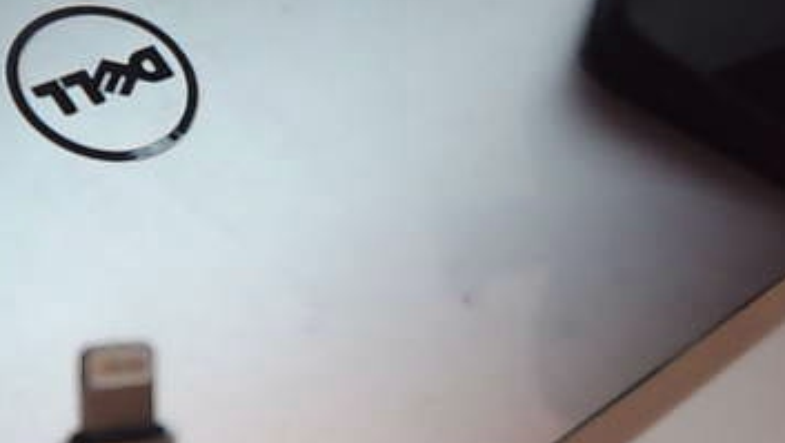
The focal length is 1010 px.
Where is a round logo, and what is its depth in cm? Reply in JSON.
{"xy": [103, 83], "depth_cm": 21.3}
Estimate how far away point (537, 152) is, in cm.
24.0
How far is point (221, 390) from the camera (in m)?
0.19
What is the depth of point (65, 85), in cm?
21.0
